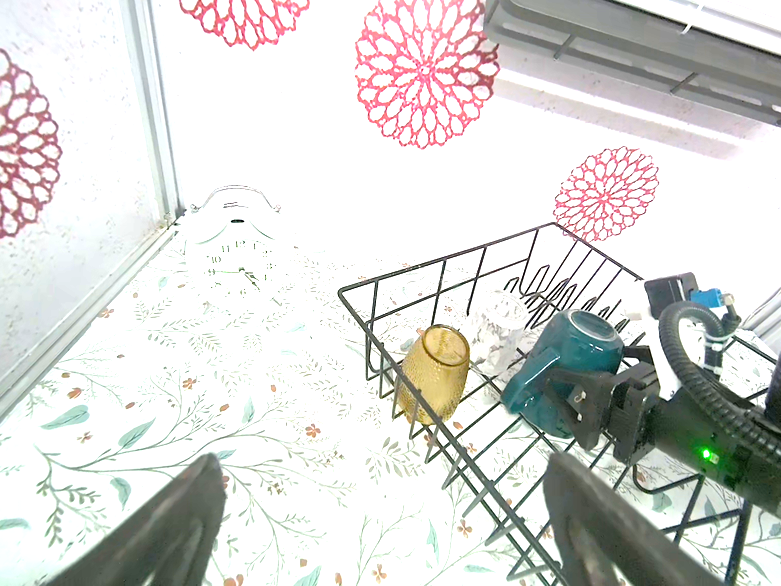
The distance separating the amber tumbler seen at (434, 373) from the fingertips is 23cm.
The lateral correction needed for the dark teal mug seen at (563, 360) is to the right.
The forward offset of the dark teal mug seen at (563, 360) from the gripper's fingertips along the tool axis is 19cm.
